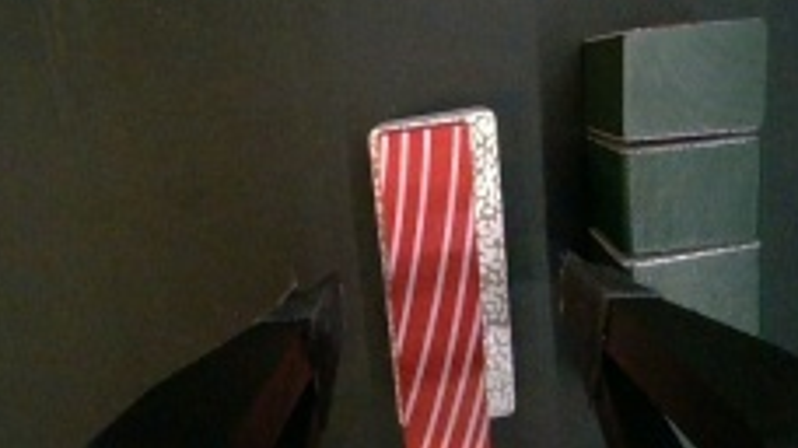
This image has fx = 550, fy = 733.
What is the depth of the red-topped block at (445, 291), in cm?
15.7
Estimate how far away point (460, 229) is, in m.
0.151
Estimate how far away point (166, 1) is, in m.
0.167
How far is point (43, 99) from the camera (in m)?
0.170
